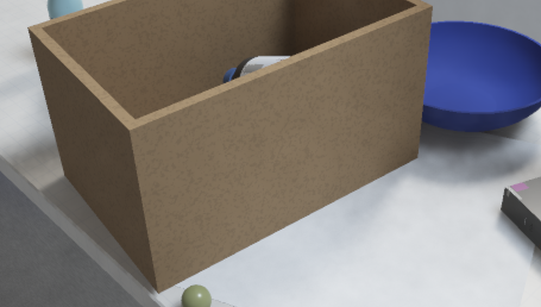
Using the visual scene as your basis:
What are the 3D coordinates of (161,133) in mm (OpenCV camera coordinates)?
(-81, -14, 554)

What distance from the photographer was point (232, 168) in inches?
24.29

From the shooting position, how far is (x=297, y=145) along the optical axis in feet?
2.138

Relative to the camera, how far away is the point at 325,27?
31.49 inches

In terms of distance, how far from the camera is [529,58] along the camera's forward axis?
845 mm

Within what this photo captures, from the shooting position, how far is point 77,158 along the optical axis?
695 millimetres

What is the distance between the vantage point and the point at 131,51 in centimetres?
73.3

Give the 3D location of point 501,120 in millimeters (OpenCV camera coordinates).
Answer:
(225, -32, 746)

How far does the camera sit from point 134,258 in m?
0.659

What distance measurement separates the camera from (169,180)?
58.2 cm

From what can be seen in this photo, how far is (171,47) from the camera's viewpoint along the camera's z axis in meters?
0.759
